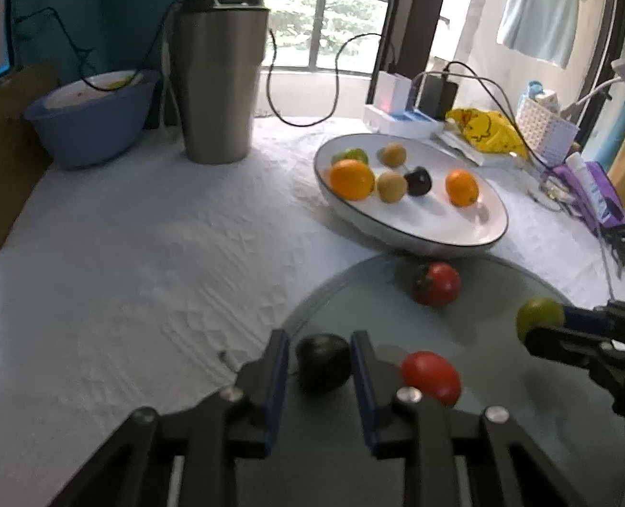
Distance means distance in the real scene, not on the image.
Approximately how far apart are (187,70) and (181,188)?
0.105 m

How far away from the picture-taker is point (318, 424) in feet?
0.394

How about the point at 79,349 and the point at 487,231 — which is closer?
the point at 79,349

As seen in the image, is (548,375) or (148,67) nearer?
(548,375)

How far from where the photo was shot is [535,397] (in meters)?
0.132

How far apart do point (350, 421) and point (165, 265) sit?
0.144 meters

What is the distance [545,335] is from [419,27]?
0.486 m

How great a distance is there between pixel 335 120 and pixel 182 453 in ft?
1.372

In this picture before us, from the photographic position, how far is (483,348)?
0.157m

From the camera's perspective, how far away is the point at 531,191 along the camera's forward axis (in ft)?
1.089

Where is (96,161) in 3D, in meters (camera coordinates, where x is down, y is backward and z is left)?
(-0.100, -0.238, 0.228)

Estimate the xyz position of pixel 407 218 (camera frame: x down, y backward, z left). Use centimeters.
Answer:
(-2.9, -23.1, -7.8)

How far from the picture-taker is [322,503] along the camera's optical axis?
0.093 m

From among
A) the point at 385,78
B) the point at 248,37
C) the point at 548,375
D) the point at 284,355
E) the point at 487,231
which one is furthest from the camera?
the point at 385,78

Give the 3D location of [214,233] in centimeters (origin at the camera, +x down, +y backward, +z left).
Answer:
(-1.4, -20.0, 7.0)

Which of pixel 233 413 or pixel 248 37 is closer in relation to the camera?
pixel 233 413

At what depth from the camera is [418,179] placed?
0.243 meters

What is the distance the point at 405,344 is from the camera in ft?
0.511

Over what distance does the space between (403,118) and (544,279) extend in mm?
276

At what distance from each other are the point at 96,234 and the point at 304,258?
0.163 metres

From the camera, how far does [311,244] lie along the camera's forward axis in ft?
0.674

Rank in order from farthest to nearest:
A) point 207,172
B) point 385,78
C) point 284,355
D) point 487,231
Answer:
point 385,78 → point 207,172 → point 487,231 → point 284,355

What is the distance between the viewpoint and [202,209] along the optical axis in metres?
0.218
